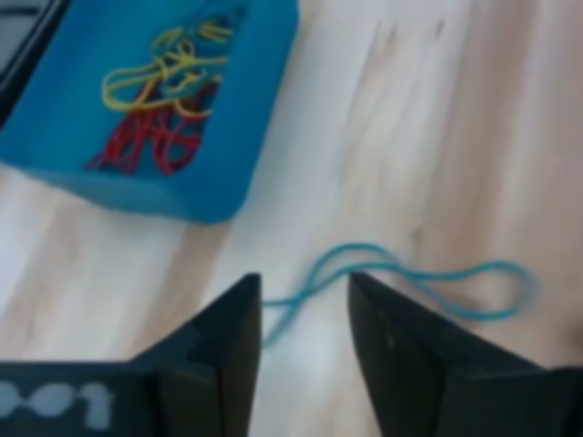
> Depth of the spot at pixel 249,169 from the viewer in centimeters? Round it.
22
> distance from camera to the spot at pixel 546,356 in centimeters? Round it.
16
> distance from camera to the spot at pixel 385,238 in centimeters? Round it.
20
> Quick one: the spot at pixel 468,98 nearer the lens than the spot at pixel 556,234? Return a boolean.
false
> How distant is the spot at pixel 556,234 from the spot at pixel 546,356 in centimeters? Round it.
5
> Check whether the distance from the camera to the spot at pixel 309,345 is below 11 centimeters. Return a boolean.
false
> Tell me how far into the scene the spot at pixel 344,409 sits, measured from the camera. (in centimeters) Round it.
17
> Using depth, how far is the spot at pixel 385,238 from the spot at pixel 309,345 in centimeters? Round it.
6
